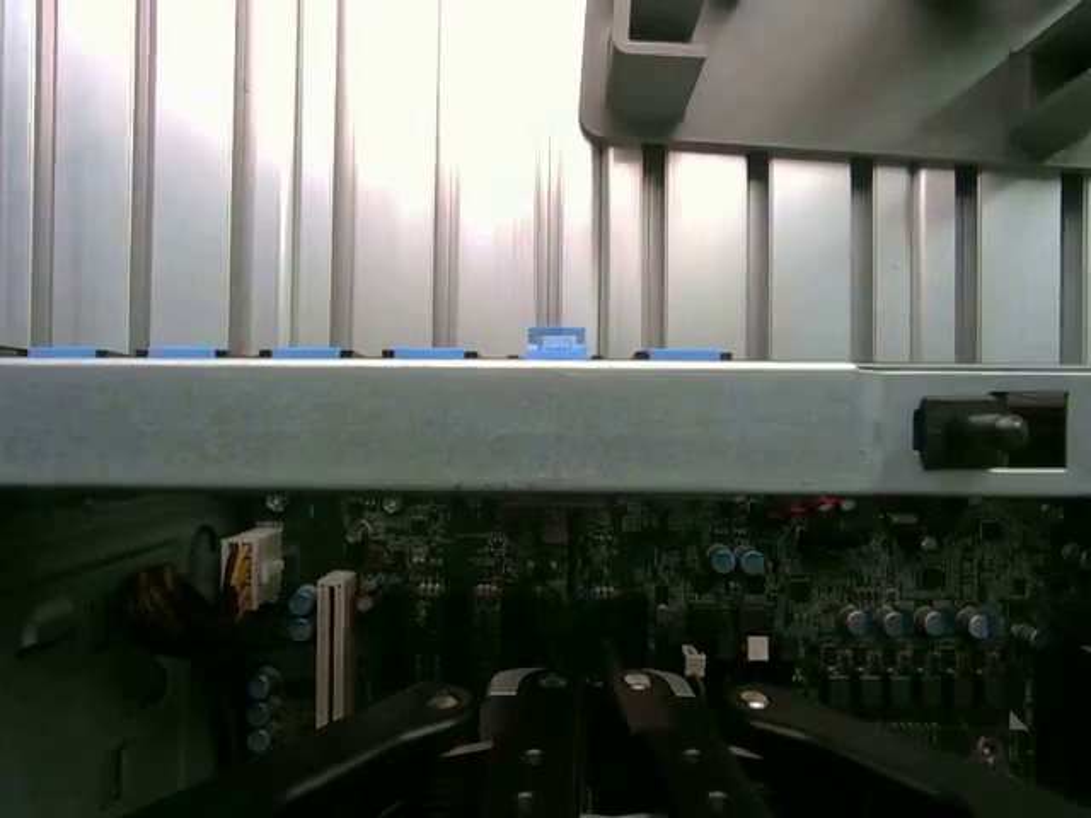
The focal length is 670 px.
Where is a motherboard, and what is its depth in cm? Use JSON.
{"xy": [907, 612], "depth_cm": 23.0}
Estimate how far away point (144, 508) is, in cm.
18.8
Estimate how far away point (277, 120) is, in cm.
25.6
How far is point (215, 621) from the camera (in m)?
0.18
